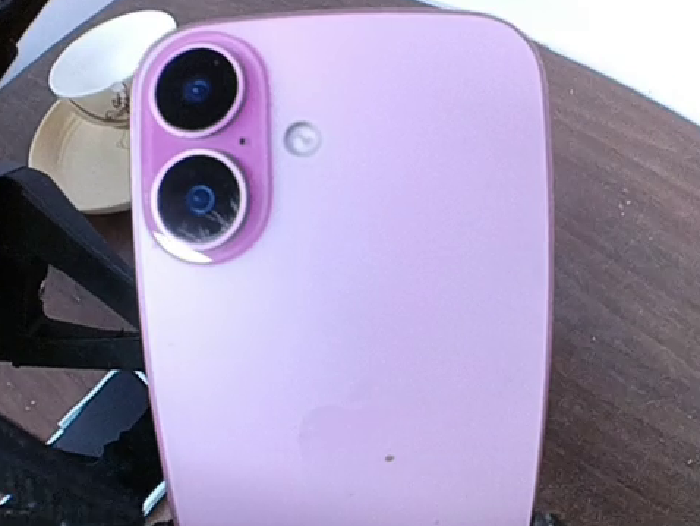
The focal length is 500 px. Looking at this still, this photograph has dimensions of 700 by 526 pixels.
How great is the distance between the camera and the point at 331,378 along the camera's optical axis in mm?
78

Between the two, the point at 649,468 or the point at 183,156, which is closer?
the point at 183,156

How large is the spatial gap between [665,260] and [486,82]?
0.301 meters

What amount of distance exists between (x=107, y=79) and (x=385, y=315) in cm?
43.0

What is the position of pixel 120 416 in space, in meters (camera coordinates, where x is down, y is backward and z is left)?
(0.089, -0.260, 0.134)

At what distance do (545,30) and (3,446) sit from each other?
522 mm

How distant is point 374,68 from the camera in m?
0.074

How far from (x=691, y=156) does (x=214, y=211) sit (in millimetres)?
421

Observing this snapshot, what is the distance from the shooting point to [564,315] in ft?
0.934

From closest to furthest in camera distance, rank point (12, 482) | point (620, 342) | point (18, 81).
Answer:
point (12, 482) → point (620, 342) → point (18, 81)

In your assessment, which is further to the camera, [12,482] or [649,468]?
[649,468]

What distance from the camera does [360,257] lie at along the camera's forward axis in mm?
76

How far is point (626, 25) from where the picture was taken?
37.6cm

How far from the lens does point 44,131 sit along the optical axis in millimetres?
376

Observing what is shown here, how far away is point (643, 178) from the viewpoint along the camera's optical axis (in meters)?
0.337

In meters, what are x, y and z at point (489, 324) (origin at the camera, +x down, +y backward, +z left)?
(0.010, -0.077, -0.022)

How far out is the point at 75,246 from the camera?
0.432ft

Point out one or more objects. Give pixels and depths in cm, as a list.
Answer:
- cream cup (95, 98): 33.2 cm
